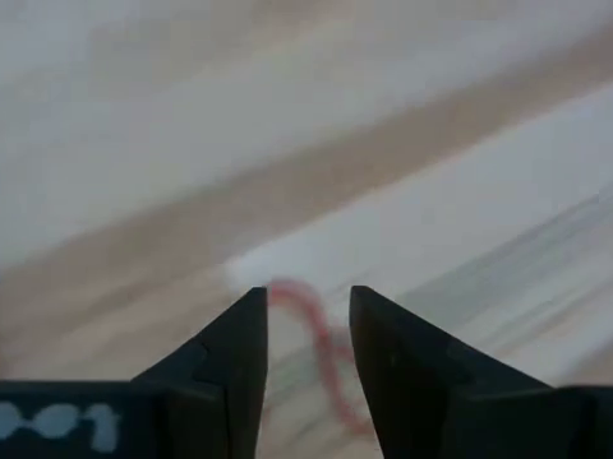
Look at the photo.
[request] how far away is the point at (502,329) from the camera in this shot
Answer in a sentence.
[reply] The distance between the camera and the point at (502,329) comes out to 6.9 in.
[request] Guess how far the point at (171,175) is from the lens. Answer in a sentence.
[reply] The point at (171,175) lies at roughly 7.0 in from the camera.
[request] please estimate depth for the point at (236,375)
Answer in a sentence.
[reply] Seen from the camera, the point at (236,375) lies at a depth of 2.5 in.
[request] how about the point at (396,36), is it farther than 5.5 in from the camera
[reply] Yes.
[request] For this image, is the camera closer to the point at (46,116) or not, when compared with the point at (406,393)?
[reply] No.
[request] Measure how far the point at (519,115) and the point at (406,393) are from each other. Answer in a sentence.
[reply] distance from the point at (519,115) to the point at (406,393) is roughly 6.9 in
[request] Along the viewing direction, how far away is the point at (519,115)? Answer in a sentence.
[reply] The point at (519,115) lies at roughly 8.0 in from the camera.
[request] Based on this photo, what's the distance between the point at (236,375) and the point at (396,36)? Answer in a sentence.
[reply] As the crow flies, the point at (236,375) to the point at (396,36) is 7.8 in.
